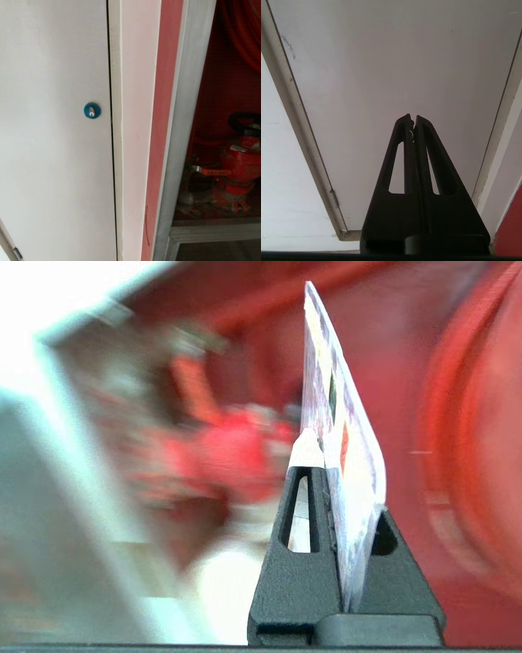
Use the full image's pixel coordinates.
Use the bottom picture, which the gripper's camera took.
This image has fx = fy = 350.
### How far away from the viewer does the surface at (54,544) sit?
0.544 m

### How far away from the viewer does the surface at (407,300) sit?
0.361 m

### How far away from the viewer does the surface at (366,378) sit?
0.412 m

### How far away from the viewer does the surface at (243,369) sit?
0.459 m

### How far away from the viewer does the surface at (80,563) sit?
0.534 m

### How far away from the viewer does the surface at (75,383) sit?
0.444 m

